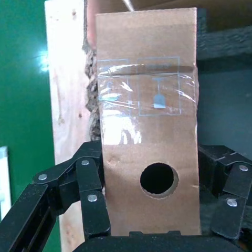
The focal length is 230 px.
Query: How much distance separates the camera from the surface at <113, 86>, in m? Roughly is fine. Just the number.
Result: 0.12
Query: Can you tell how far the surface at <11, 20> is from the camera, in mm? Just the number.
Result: 537
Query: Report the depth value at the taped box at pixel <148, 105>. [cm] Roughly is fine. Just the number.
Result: 12
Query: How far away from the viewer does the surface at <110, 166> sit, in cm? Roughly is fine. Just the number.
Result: 13
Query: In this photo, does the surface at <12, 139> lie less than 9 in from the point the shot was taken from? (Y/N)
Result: N.
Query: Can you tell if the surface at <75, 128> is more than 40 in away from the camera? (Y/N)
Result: N.
